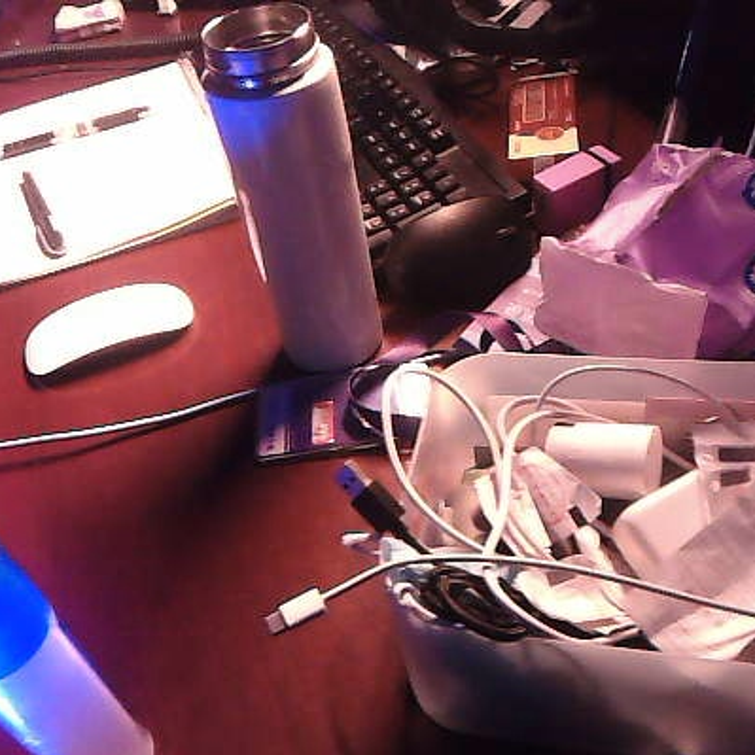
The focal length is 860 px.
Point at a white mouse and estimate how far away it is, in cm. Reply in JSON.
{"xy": [106, 328], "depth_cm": 58.1}
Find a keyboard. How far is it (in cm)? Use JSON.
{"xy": [413, 142], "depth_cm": 64.0}
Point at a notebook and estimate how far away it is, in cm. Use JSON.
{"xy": [101, 171], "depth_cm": 73.9}
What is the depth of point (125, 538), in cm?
47.0
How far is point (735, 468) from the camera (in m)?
0.36
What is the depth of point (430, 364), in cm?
52.2
